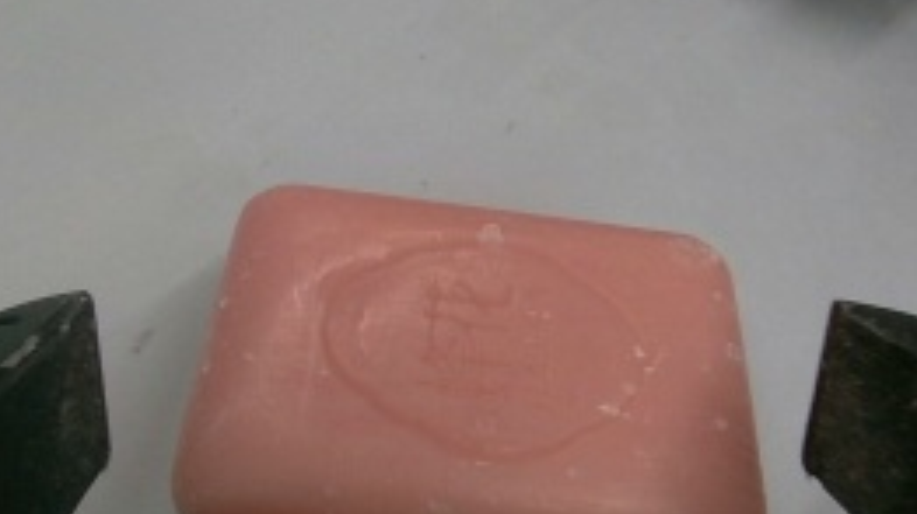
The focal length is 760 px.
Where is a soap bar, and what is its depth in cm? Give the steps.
Pixel: (474, 414)
Opposite edges: (203, 362), (755, 431)
Apparent size = √((755 − 203)² + (431 − 362)²) = 556 px
Real size ≈ 7.4 cm
Depth = focal length × real size / apparent size = 760 × 7.4 / 556 = 10.1 cm
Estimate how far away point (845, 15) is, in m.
0.190
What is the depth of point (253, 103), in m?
0.161
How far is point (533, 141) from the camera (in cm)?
16.1
